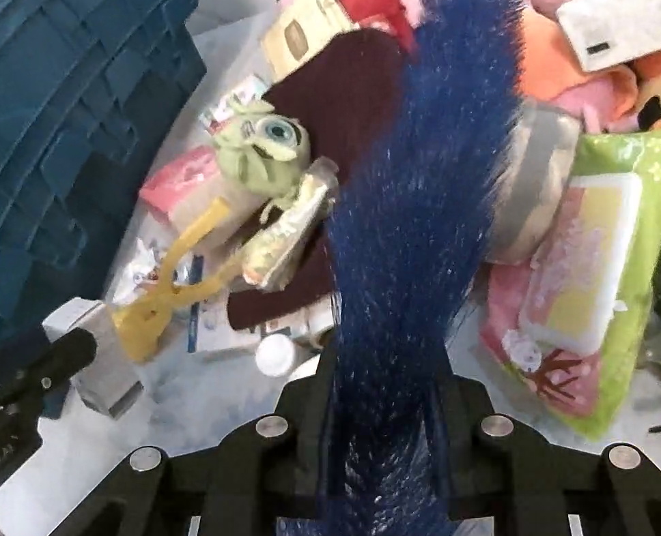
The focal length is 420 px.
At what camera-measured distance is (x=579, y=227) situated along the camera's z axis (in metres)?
0.190

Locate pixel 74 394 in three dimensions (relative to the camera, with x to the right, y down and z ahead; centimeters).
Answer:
(-27.9, 13.9, 37.9)

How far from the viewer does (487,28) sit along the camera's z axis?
90mm

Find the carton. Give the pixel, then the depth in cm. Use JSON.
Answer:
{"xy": [103, 377], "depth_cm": 20.2}

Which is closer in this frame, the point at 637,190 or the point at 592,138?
the point at 637,190

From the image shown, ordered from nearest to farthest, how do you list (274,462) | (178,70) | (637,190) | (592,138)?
(274,462) < (637,190) < (592,138) < (178,70)

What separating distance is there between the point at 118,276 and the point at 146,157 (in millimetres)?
144

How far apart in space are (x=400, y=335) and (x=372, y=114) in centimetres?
17.4

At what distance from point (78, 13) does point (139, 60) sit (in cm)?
9.3

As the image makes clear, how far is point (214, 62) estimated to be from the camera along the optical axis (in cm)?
59.2

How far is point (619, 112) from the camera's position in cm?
22.2

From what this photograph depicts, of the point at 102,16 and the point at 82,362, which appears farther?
the point at 102,16

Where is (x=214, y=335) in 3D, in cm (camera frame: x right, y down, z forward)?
(-9.1, 5.3, 31.7)

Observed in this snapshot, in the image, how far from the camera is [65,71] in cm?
30.4

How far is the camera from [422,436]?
0.098 m

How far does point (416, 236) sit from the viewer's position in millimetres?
98

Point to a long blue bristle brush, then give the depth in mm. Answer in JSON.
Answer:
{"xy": [434, 152], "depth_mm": 96}

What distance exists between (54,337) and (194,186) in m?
0.159

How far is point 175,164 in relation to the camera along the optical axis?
36.6cm
